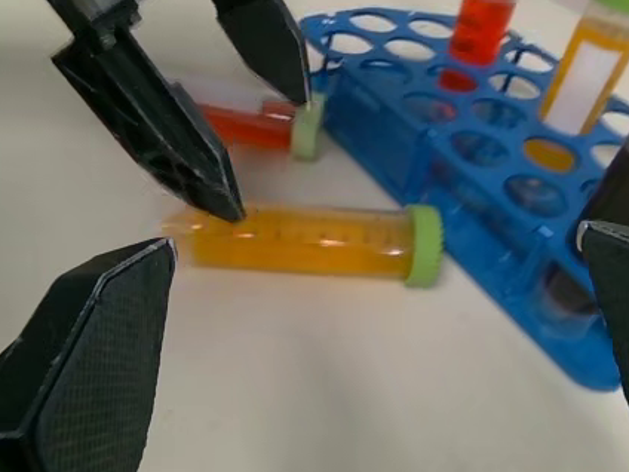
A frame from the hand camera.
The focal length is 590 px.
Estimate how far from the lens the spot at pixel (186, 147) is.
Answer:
18.7 cm
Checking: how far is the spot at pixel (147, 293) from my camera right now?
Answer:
8.8 cm
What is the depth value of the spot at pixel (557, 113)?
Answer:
28.3 cm
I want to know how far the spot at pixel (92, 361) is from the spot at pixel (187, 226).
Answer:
16.5 cm
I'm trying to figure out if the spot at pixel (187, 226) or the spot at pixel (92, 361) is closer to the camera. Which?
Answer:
the spot at pixel (92, 361)
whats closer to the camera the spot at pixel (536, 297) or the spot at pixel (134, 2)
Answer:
the spot at pixel (134, 2)
